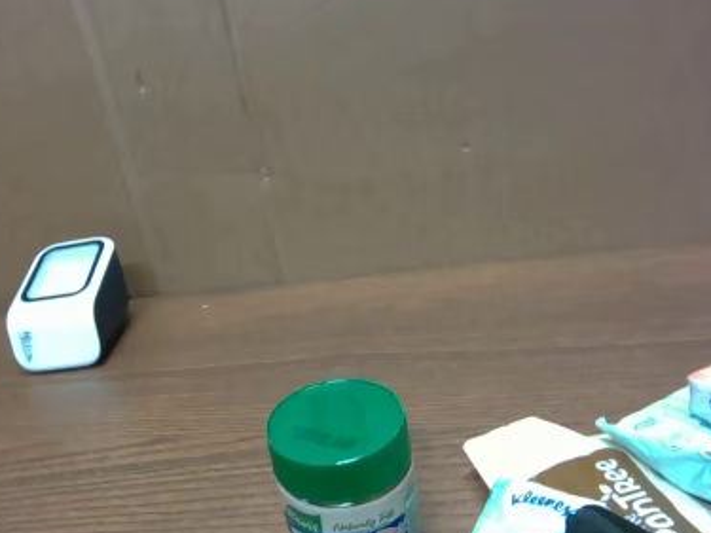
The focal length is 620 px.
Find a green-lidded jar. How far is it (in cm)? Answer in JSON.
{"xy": [336, 425], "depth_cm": 28.1}
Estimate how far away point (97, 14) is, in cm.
57.8
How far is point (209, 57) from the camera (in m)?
0.57
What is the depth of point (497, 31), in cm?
51.3
